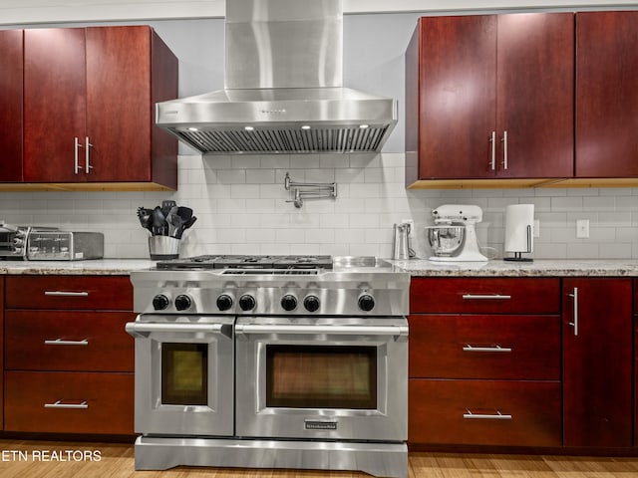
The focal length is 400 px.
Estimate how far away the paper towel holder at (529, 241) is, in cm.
236.7
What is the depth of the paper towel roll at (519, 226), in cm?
229.3
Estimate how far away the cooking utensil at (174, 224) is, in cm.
244.8
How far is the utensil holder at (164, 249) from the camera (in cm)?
241.0
